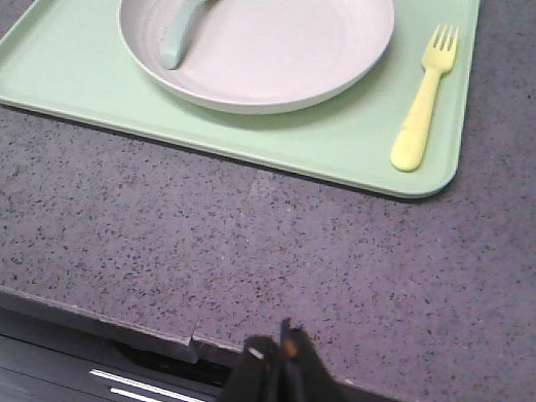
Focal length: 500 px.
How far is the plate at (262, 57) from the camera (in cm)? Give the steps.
Real size ≈ 18.9 cm
Edges: (132, 57), (379, 57)
Size in pixels = 379 - 132 = 247 px
Distance from the camera = focal length × real size / size in pixels = 500 × 18.9 / 247 = 38.3 cm
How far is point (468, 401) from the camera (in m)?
0.283
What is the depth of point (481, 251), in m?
0.332
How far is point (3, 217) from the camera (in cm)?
34.4
